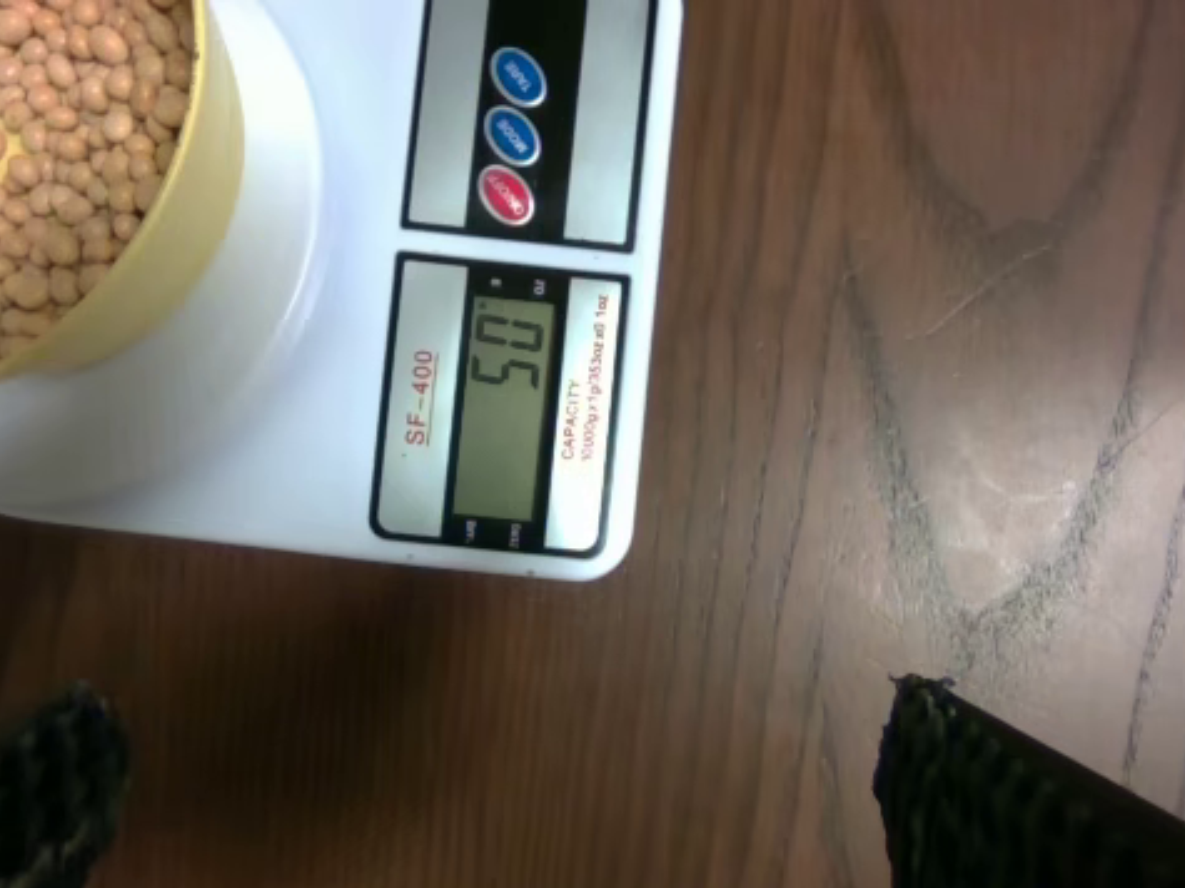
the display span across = 2.0 cm
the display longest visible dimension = 5.2 cm
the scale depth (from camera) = 19.4 cm
